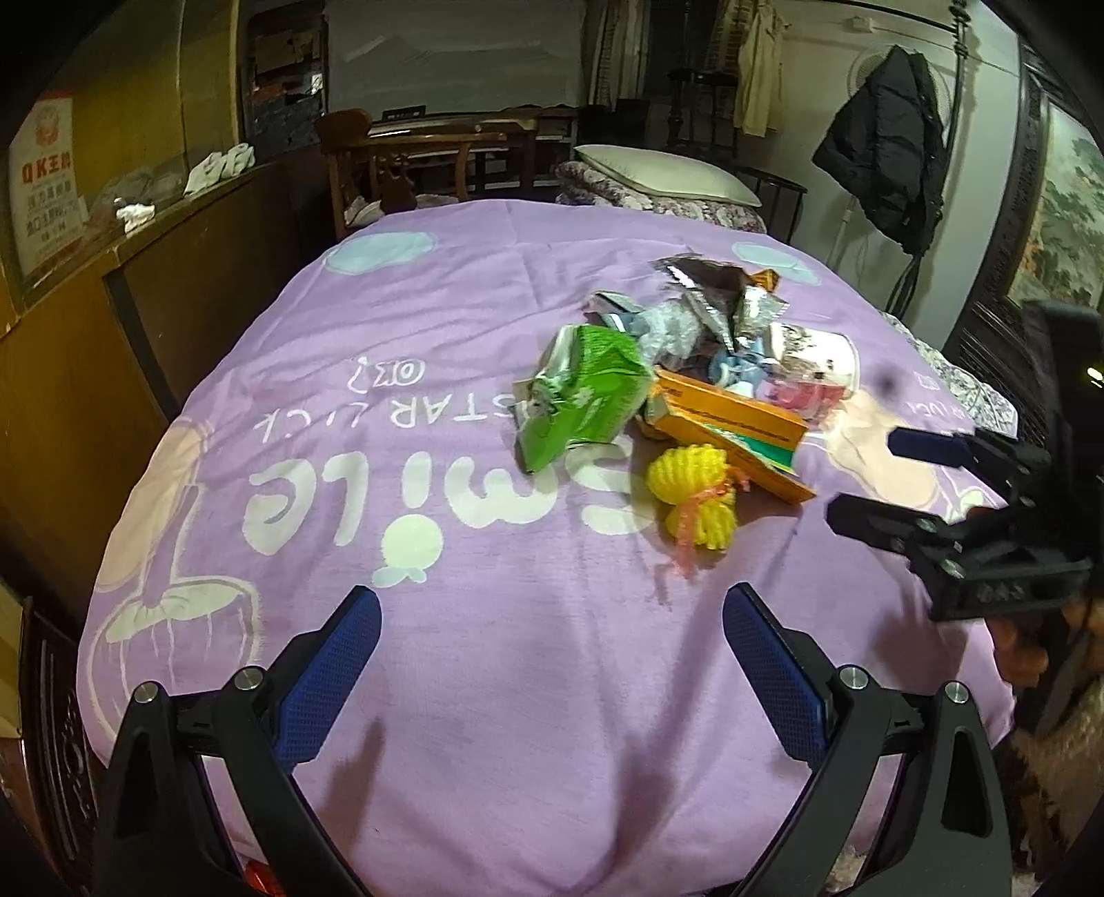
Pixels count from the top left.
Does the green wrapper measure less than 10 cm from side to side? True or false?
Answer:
true
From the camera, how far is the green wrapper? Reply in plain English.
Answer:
Depth: 20.9 cm.
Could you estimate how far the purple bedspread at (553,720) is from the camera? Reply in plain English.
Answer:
Roughly 15.6 cm from the viewpoint.
